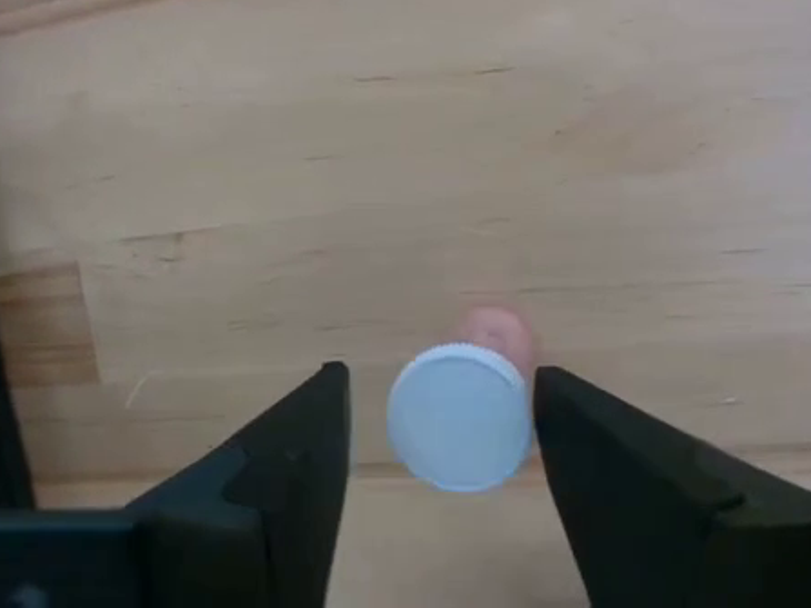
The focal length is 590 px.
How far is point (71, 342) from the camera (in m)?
0.187
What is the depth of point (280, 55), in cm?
16.2
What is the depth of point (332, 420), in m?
0.087
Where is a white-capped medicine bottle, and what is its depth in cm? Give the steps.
Position in the image: (461, 416)
Edges: (391, 397), (527, 400)
Size in pixels = sqrt((527 - 391)**2 + (400 - 397)**2) = 136 px
Physical size ~ 2.5 cm
Distance from the camera = focal length * physical size / size in pixels = 590 * 2.5 / 136 = 10.8 cm
